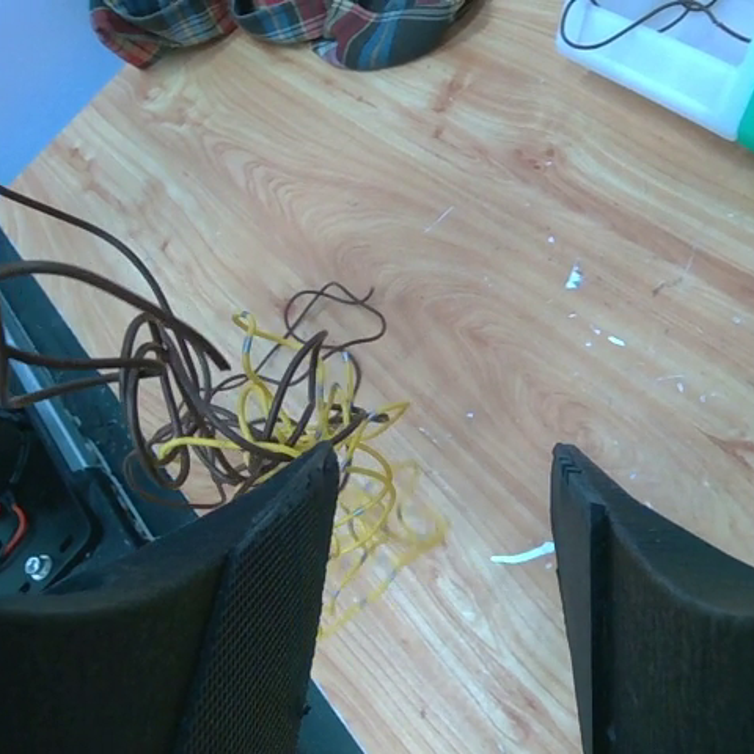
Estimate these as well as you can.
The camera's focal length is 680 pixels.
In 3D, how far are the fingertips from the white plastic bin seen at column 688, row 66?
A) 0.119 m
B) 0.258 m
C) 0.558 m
B
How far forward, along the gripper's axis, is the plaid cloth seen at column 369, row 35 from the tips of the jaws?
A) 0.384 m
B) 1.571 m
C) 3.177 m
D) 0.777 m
A
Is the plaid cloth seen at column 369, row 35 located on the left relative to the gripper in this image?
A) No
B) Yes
B
